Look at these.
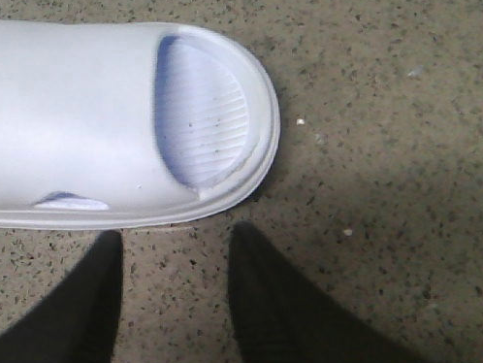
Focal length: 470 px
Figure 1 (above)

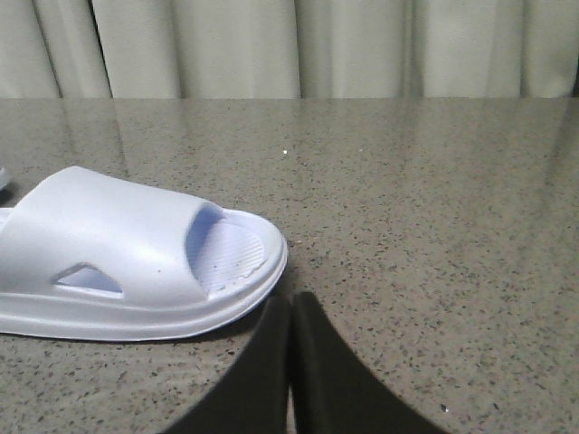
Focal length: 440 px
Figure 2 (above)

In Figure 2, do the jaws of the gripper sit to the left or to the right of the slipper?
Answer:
Right.
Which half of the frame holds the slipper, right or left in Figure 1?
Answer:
Left.
